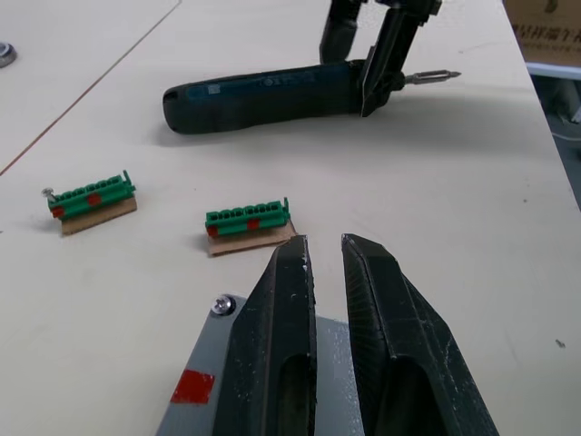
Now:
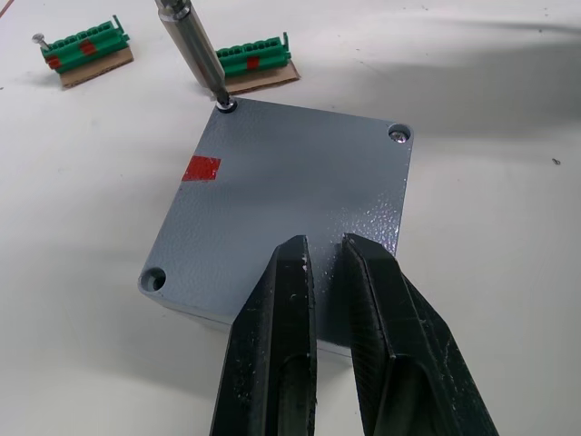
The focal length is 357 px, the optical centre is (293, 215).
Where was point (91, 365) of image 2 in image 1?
out of view
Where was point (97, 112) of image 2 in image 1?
[92, 262]
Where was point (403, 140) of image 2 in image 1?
hidden
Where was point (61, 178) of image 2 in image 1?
[40, 338]
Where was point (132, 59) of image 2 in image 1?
[135, 208]
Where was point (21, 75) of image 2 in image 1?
[24, 218]
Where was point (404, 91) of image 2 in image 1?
[401, 255]
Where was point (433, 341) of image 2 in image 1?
on the gripper
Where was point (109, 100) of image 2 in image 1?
[106, 250]
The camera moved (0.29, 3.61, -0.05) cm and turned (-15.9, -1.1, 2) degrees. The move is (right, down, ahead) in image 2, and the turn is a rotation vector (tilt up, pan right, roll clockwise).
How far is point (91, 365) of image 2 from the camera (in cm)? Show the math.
Match in image 1: out of view, so can't triangulate
Estimated depth ≈ 14.7 cm
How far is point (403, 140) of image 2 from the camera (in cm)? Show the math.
Match in image 1: hidden, so can't triangulate
Estimated depth ≈ 12.0 cm
